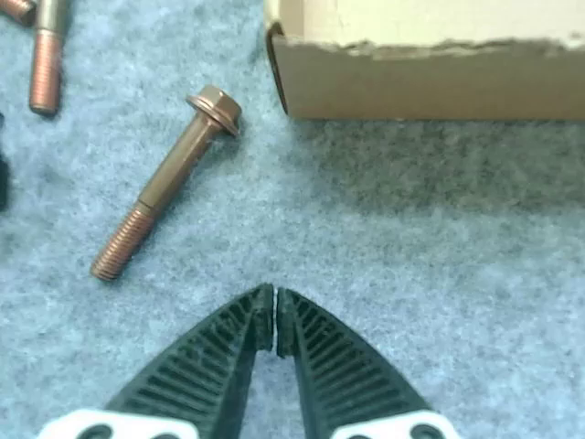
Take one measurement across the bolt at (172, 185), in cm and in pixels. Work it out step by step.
Actual size ≈ 6.1 cm
Endpoints: (136, 250), (224, 93)
Size in pixels = √((224 − 136)² + (250 − 93)²) = 180 px
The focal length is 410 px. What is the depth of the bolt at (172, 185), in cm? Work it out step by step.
Depth = focal length × actual size / size in pixels = 410 × 6.1 / 180 = 13.9 cm
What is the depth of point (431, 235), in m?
0.138
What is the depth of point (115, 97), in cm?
15.2
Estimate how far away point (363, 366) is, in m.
0.094
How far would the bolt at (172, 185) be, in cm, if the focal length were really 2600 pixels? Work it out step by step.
Depth = focal length × actual size / size in pixels = 2600 × 6.1 / 180 = 88.1 cm
